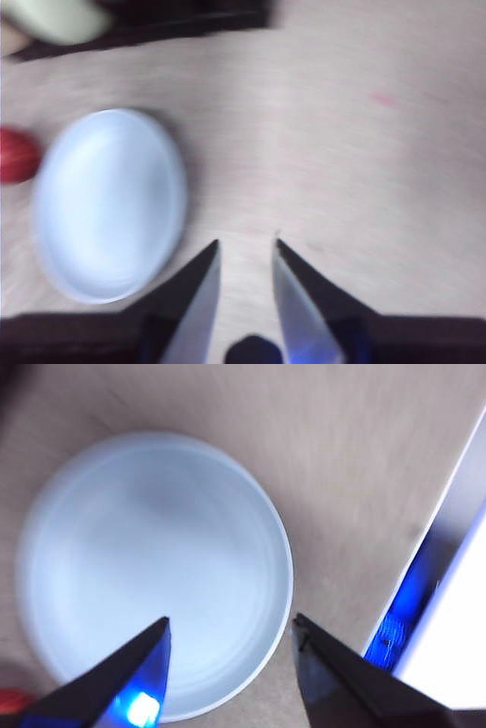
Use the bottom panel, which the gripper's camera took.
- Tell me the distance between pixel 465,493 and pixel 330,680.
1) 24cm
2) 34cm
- 1) 24cm
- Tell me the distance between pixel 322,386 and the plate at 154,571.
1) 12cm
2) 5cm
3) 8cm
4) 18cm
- 4) 18cm
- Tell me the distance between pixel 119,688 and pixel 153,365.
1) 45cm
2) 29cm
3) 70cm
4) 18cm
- 2) 29cm
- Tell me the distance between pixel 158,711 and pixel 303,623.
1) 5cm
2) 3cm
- 1) 5cm
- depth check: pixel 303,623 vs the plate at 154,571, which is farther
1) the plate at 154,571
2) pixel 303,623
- 1) the plate at 154,571
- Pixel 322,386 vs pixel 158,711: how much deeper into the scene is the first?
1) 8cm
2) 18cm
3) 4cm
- 2) 18cm
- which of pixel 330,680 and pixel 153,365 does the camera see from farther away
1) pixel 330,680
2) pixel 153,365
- 2) pixel 153,365
